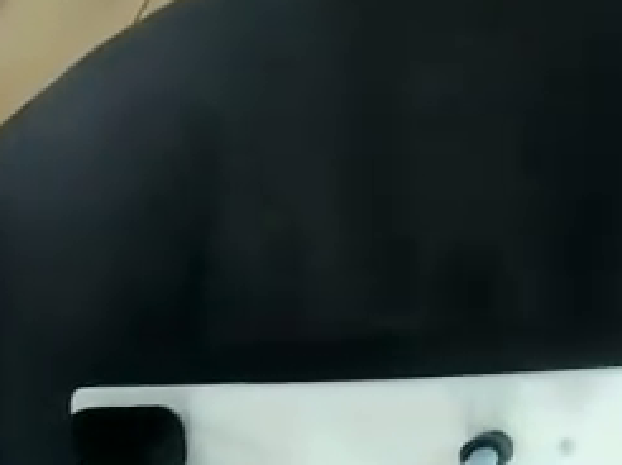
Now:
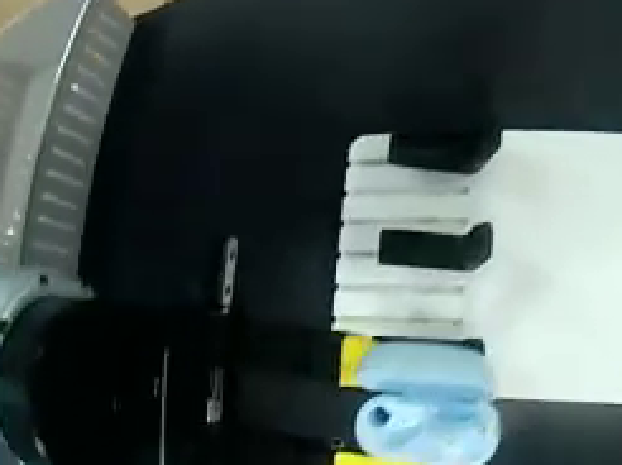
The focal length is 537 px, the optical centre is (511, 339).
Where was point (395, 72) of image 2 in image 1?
[101, 273]
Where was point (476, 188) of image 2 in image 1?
out of view
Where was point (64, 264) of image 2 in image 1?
out of view
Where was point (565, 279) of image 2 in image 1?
out of view
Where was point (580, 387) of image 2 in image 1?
out of view
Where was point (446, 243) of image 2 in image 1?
out of view
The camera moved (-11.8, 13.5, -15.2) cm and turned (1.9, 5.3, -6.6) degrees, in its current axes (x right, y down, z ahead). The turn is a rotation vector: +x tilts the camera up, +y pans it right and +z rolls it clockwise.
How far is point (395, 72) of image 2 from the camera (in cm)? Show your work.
Match in image 1: (101, 273)
Lens distortion: too large to triangulate
Depth ≈ 32.3 cm
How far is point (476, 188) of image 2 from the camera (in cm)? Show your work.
Match in image 1: out of view, so can't triangulate
Depth ≈ 30.5 cm
